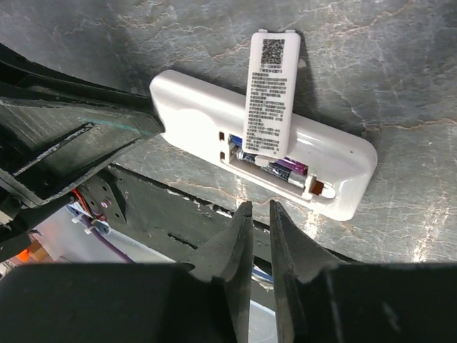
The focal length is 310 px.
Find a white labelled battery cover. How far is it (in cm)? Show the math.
Pixel: (275, 46)
Edge pixels: (263, 155), (276, 33)
Span in the image = √((276 - 263)² + (155 - 33)²) = 123 px
True span ≈ 5.4 cm
Depth = focal length × true span / span in the image = 310 × 5.4 / 123 = 13.6 cm
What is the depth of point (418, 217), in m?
0.160
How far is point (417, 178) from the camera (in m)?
0.148
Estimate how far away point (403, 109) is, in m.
0.131
